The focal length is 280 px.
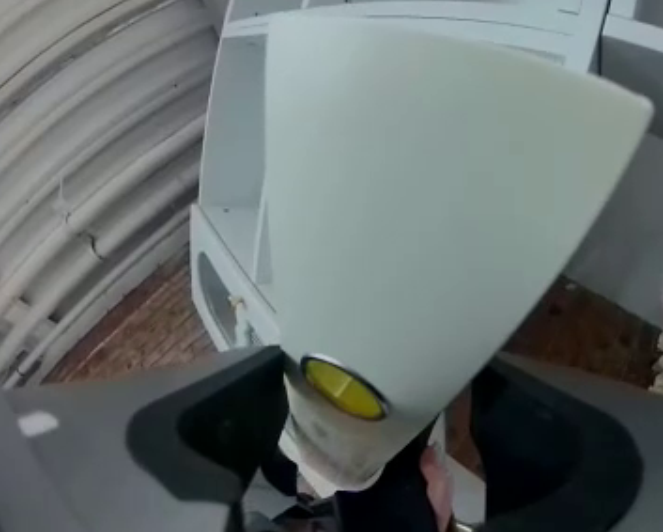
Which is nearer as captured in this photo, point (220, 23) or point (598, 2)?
point (598, 2)

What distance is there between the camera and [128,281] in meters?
1.252

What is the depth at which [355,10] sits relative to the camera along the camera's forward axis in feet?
0.672

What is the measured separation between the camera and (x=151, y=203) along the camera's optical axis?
1.100 metres

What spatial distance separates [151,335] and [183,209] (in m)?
0.554

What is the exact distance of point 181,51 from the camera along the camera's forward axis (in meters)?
1.089

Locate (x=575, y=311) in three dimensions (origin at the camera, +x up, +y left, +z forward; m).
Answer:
(-0.160, -0.683, 0.639)

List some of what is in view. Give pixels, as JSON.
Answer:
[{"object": "slab", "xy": [412, 187]}]

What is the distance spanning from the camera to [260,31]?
0.338 meters

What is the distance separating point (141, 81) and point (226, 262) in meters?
1.247

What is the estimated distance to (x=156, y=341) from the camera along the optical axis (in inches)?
42.30

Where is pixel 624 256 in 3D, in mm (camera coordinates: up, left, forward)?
(-12, -728, 492)

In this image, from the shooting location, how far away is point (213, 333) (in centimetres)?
69.3

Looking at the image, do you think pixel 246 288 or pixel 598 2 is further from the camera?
pixel 246 288

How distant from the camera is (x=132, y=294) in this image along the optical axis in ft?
4.181

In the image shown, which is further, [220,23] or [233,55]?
[220,23]

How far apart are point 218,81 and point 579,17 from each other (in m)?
0.612

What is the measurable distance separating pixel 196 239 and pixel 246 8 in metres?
0.513
